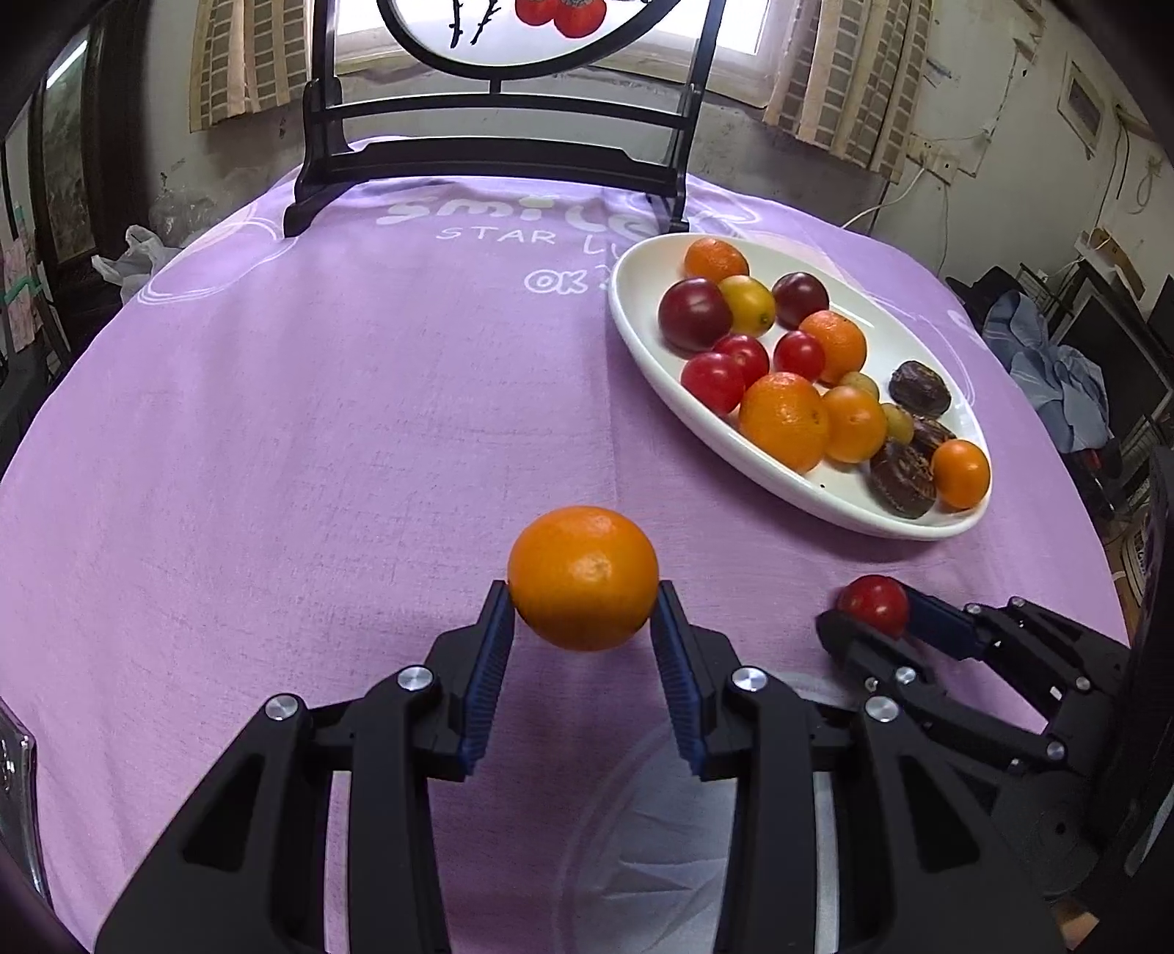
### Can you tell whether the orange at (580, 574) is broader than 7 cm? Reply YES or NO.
NO

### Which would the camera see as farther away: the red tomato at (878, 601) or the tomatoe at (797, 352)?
tomatoe

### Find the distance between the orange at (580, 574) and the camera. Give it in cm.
9.9

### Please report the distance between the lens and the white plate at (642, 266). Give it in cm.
24.3

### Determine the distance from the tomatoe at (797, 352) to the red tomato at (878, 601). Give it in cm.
13.3

